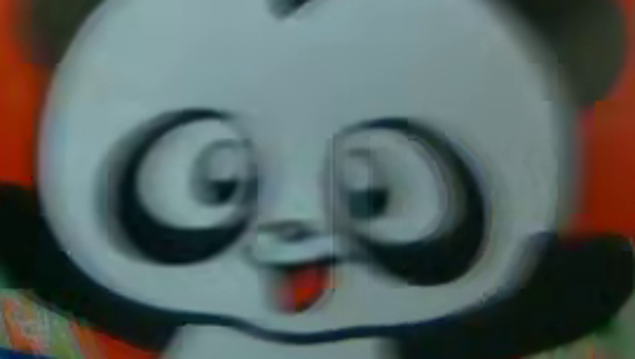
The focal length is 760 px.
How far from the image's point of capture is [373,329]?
48 mm

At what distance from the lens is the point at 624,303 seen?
0.154 ft

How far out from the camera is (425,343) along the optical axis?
1.91 inches

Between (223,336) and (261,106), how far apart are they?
0.051 ft

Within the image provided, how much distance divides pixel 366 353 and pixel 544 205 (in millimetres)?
14

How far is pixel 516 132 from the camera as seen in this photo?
0.140 ft

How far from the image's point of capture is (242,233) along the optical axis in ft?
0.149

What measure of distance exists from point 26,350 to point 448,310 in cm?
2.7

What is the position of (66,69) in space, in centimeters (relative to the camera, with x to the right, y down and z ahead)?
(-1.4, -0.6, 4.2)

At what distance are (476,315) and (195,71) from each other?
2.2 centimetres

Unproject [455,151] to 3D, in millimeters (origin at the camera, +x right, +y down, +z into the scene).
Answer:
(8, -2, 43)

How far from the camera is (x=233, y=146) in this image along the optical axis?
43 mm

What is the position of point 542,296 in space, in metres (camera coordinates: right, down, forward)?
(0.013, 0.007, 0.047)

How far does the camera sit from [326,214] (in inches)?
1.76

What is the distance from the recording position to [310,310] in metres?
0.048

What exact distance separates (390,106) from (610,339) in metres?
0.020

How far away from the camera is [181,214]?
0.045 m
